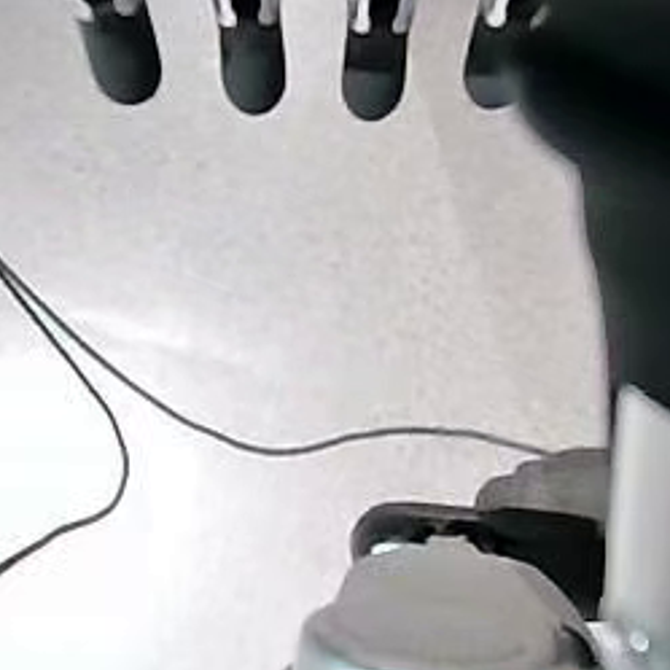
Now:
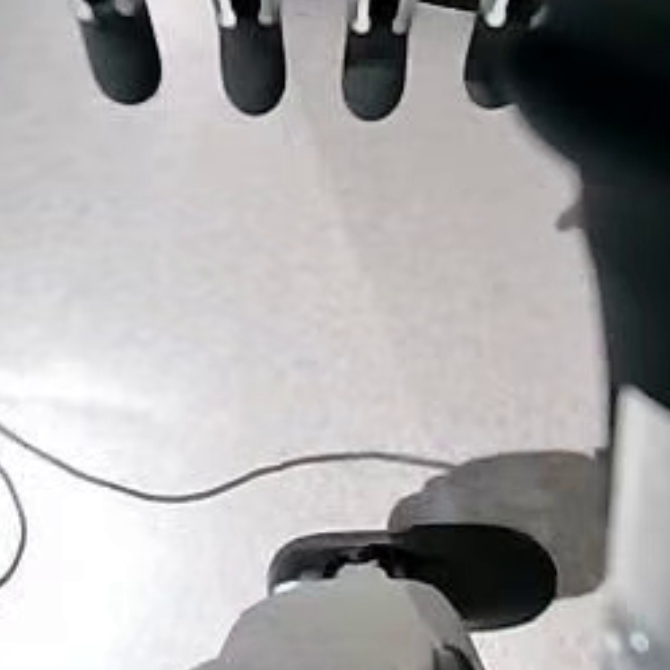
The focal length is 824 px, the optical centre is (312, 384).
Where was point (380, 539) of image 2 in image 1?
[467, 515]
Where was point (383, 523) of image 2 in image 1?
[471, 500]
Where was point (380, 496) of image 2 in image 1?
[470, 473]
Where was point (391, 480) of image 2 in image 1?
[482, 458]
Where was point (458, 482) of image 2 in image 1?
[551, 469]
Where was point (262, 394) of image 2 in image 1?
[360, 361]
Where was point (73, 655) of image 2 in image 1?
[159, 592]
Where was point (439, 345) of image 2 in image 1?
[544, 329]
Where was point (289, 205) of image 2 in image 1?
[404, 176]
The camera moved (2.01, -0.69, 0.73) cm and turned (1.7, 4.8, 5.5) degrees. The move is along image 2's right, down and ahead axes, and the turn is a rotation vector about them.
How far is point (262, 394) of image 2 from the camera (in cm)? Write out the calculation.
Match in image 1: (360, 361)
Lens distortion: small
With the camera's turn undone = (360, 361) rotated by (-1.7, -4.8, -5.5) degrees = (290, 384)
Parallax in x = 290 − 262 = 28 px
Pixels from centre = 290 − 312 = -22 px
Depth = (focal length × move right − pixels from centre × move ahead) / parallax = (824 × 2.01 − (-22) × 0.73) / 28 = (1656.24 − (-16.06)) / 28 = 1672.3 / 28 = 59.7 cm
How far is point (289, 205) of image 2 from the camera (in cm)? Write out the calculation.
Match in image 1: (404, 176)
Lens distortion: small
With the camera's turn undone = (404, 176) rotated by (-1.7, -4.8, -5.5) degrees = (315, 198)
Parallax in x = 315 − 289 = 26 px
Pixels from centre = 315 − 312 = 3 px
Depth = (focal length × move right − pixels from centre × move ahead) / parallax = (824 × 2.01 − 3 × 0.73) / 26 = (1656.24 − 2.19) / 26 = 1654.05 / 26 = 63.6 cm
